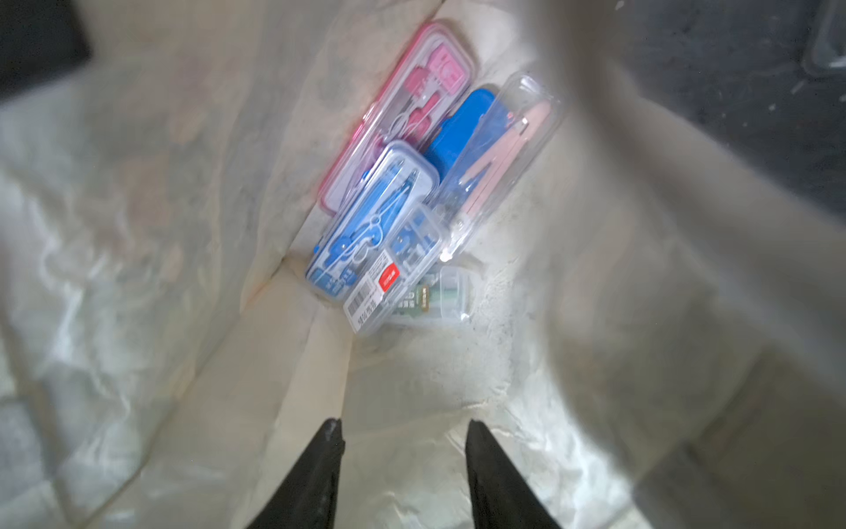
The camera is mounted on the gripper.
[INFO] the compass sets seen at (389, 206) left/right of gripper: left
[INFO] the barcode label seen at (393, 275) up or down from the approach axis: down
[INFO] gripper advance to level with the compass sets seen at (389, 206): 16.4 cm
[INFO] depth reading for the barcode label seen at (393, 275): 23.7 cm
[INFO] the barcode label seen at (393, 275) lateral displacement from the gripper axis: 1.5 cm left
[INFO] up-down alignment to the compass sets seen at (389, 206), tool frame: 2.3 cm up
